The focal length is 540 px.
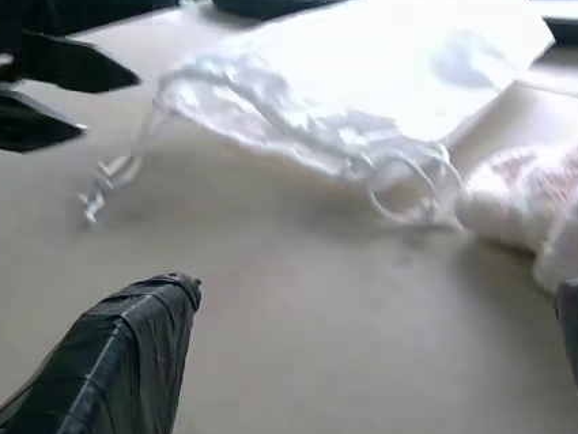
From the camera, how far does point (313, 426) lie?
16.2 cm

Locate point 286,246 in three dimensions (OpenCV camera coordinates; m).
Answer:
(-0.001, 0.014, 0.243)

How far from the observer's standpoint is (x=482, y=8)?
14.83 inches

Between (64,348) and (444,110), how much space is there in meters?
0.257

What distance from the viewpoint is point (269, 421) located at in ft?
0.546

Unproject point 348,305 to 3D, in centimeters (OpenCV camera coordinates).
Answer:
(2.3, 3.4, 20.5)

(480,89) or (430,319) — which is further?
(480,89)

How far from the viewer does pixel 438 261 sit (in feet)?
0.720

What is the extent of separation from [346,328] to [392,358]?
2.2cm

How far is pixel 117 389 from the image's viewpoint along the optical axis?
0.067m

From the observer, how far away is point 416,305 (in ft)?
0.655

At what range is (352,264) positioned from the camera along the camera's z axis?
0.226 m

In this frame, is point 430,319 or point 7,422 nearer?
point 7,422

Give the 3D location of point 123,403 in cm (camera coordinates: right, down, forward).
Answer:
(-2.1, 2.4, 6.8)

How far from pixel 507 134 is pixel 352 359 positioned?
19.2cm

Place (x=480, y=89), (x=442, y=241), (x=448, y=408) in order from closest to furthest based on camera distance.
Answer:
(x=448, y=408)
(x=442, y=241)
(x=480, y=89)

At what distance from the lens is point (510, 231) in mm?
205

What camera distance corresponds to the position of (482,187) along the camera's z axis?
22.1cm

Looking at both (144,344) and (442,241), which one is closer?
(144,344)

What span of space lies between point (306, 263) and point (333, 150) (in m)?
0.058

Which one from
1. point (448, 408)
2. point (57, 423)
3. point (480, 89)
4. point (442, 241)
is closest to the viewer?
point (57, 423)

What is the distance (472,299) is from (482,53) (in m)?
0.200

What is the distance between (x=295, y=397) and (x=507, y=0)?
1.163 ft
